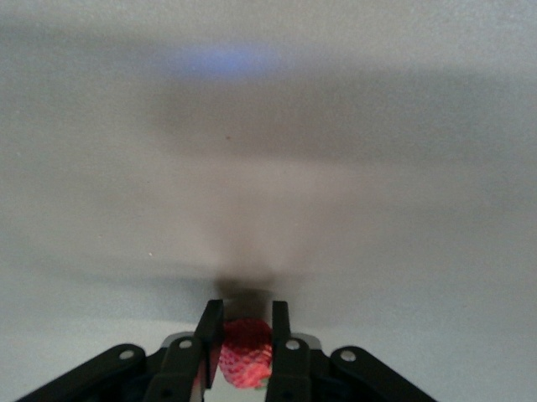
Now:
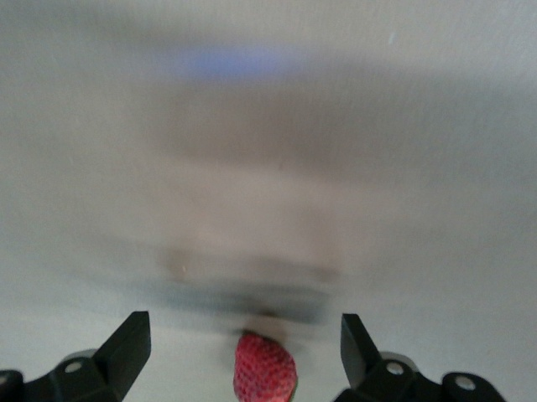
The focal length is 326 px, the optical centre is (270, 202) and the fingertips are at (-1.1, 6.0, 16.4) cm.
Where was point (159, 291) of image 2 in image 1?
[150, 287]
